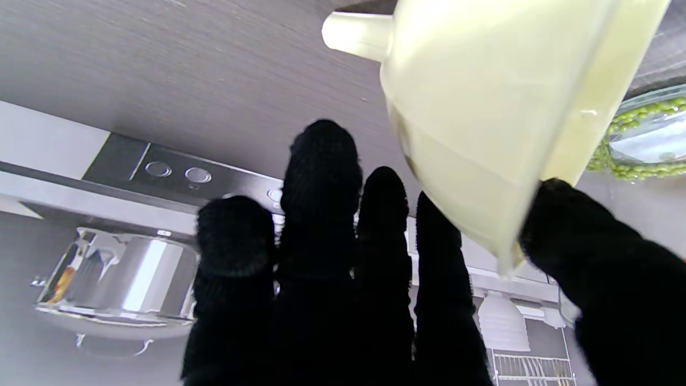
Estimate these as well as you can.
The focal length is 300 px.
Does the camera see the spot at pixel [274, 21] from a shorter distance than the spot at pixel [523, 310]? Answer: yes
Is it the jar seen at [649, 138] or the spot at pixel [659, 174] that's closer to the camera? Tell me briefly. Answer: The jar seen at [649, 138].
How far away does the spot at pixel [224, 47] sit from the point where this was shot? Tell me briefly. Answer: Depth: 6.8 inches.
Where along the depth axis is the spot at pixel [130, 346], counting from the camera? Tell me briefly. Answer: Roughly 11.5 inches from the viewpoint.
